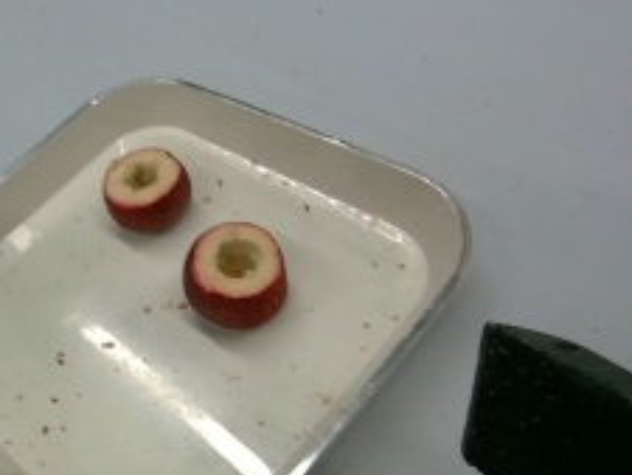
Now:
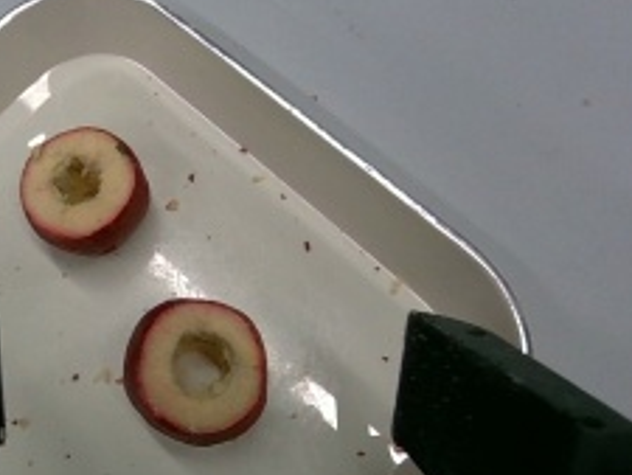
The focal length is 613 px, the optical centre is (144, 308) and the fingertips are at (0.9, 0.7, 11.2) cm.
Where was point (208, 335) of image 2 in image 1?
[239, 242]
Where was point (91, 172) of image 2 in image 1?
[150, 172]
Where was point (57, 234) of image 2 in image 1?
[129, 206]
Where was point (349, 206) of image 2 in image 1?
[330, 175]
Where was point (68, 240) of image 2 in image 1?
[137, 212]
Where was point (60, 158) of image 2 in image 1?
[128, 167]
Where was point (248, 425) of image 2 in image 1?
[276, 296]
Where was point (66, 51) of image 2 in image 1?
[128, 126]
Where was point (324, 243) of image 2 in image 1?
[318, 205]
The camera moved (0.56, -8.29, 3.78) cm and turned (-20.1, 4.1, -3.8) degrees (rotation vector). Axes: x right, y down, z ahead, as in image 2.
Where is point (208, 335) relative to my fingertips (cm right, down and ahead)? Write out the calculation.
Match in image 1: (239, 242)
Lens distortion: small
Without the rotation = (239, 242) rotated by (20.1, -4.1, 3.8) degrees = (214, 14)
Parallax in y = 14 - 335 = -321 px
Pixels from centre = 14 - 308 = -294 px
Depth = (focal length * move down - pixels from centre * move ahead) / parallax = (613 * (-8.29) - (-294) * 3.78) / (-321) = (-5081.77 - (-1111.32)) / (-321) = -3970.45 / (-321) = 12.4 cm
Right of the camera = (x - centre x) * depth / focal length = (208 - 144) * 12.4 / 613 = 1.3 cm
Down from the camera = (y - centre y) * depth / focal length = (335 - 308) * 12.4 / 613 = 0.5 cm
Offset = (right, down, depth) - fingertips = (1.3, 0.5, 12.4) - (0.9, 0.7, 11.2) = (0.4, -0.2, 1.2) cm
If I closed now, would that point be between the fingertips? maybe
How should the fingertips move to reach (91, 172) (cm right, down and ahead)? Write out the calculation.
Match in image 1: (150, 172)
Lens distortion: small
Without the rotation = (150, 172) rotated by (20.1, -4.1, 3.8) degrees = (122, -85)
Parallax in y = -85 - 172 = -257 px
Pixels from centre = -85 - 308 = -393 px
Depth = (focal length * move down - pixels from centre * move ahead) / parallax = (613 * (-8.29) - (-393) * 3.78) / (-257) = (-5081.77 - (-1485.54)) / (-257) = -3596.23 / (-257) = 14.0 cm
Right of the camera = (x - centre x) * depth / focal length = (91 - 144) * 14.0 / 613 = -1.2 cm
Down from the camera = (y - centre y) * depth / focal length = (172 - 308) * 14.0 / 613 = -3.1 cm
Offset = (right, down, depth) - fingertips = (-1.2, -3.1, 14.0) - (0.9, 0.7, 11.2) = (-2.1, -3.8, 2.8) cm
If I closed now, would that point be between the fingertips? no
